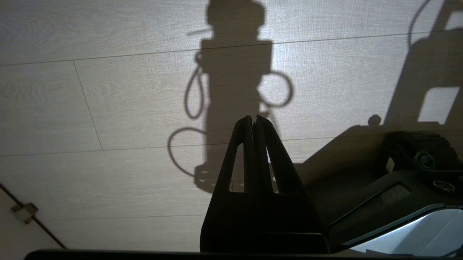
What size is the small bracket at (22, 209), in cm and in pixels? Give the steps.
Actual span ≈ 4.8 cm
Edge pixels: (17, 204), (32, 218)
Apparent span = sqrt((32 - 17)^2 + (218 - 204)^2) = 21 px
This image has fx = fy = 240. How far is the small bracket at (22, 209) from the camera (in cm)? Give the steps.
Depth = focal length * actual span / apparent span = 240 * 4.8 / 21 = 54.9 cm
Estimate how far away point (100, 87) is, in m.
0.470
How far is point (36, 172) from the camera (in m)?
0.564
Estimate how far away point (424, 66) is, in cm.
43.7
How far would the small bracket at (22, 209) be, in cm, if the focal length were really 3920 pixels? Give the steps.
Depth = focal length * actual span / apparent span = 3920 * 4.8 / 21 = 896.0 cm
